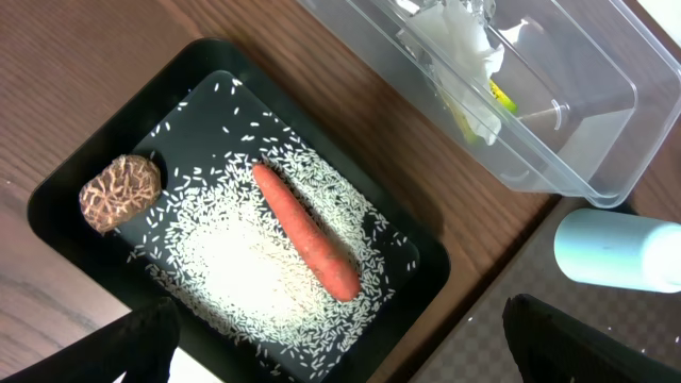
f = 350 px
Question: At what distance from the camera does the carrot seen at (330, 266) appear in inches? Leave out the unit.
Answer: 11

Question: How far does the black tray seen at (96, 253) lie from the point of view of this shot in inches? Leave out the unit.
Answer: 10

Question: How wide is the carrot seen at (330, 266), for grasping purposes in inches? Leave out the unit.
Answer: 1

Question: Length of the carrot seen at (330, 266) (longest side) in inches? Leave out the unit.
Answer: 5

